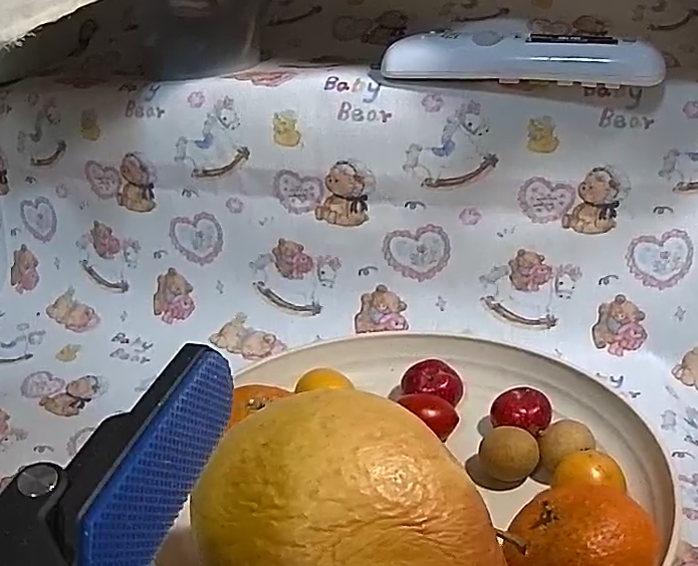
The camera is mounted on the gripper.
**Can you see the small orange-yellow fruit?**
Yes.

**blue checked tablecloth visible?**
No.

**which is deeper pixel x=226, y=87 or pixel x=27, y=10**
Pixel x=226, y=87.

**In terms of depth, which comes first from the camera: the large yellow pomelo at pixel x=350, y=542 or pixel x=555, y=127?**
The large yellow pomelo at pixel x=350, y=542.

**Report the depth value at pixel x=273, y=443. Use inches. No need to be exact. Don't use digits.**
Six inches.

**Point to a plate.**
x=643, y=445

